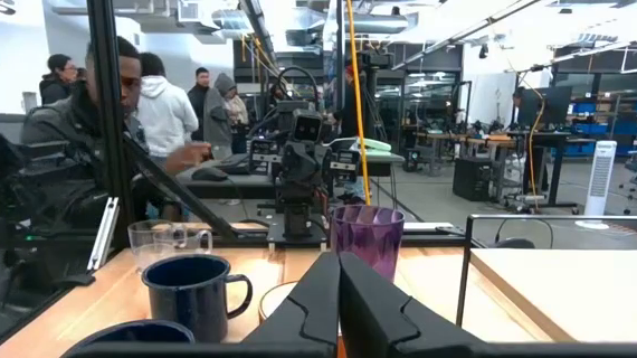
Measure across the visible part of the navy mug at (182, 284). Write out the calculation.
Physical size ~ 12.8 cm
Opposite edges: (148, 267), (238, 314)
Size in pixels = sqrt((238 - 148)**2 + (314 - 267)**2) = 102 px
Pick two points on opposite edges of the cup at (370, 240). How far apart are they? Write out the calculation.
Physical size ~ 7.7 cm
Opposite edges: (331, 233), (399, 246)
Size in pixels = sqrt((399 - 331)**2 + (246 - 233)**2) = 69 px
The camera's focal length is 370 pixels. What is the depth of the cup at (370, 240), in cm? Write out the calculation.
Distance from the camera = focal length * physical size / size in pixels = 370 * 7.7 / 69 = 41.3 cm
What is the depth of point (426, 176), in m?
5.333
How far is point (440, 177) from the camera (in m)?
5.324
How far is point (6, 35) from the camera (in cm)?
373.7
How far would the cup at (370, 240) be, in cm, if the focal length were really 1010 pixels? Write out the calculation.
Distance from the camera = focal length * physical size / size in pixels = 1010 * 7.7 / 69 = 112.7 cm
